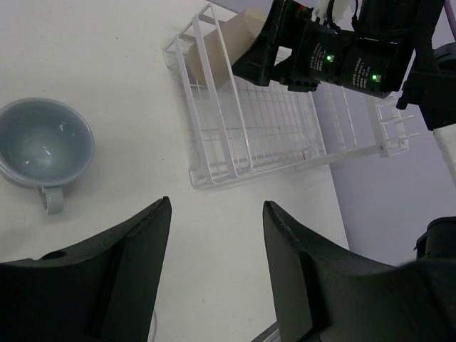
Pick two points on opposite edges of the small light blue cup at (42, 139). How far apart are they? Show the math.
Real size ≈ 8.8 cm
Opposite edges: (17, 183), (64, 104)
Size in the image = √((64 − 17)² + (183 − 104)²) = 92 px
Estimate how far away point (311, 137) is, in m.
0.795
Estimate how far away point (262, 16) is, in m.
0.417
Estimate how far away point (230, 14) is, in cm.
65.8
